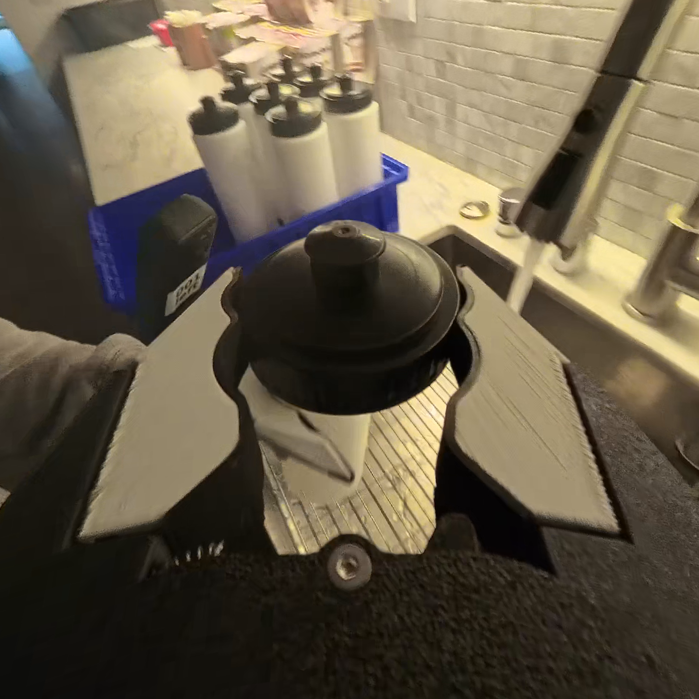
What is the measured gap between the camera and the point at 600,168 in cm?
19.7

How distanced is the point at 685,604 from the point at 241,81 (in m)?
0.66

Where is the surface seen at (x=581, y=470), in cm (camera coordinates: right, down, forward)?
(4.0, 2.0, 7.0)

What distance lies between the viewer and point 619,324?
443 mm

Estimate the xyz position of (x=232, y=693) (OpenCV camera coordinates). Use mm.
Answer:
(-12, 35, 46)

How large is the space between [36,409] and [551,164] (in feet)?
1.28

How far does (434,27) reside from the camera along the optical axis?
57.7 centimetres

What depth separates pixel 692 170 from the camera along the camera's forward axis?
0.40 m

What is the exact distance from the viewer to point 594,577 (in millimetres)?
58

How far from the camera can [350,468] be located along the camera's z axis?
0.767 feet

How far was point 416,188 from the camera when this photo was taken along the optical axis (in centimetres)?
68.2

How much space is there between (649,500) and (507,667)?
0.123ft

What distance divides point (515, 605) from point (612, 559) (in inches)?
0.75

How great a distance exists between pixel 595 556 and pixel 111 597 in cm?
6.6

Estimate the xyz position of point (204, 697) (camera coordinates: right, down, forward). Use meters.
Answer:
(-0.015, 0.035, 0.046)

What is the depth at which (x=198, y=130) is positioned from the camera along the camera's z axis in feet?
1.57

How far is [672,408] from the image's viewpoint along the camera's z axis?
438 mm
